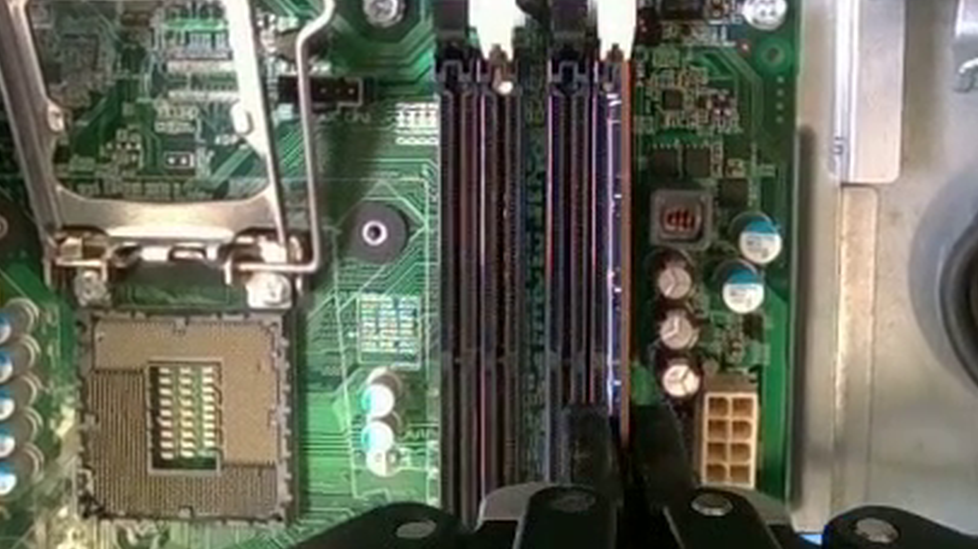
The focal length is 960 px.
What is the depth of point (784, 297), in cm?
18.4
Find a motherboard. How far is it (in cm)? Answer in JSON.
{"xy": [389, 278], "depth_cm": 18.5}
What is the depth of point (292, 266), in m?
0.180
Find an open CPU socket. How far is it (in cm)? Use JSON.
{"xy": [181, 405], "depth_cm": 18.7}
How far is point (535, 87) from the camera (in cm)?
17.3
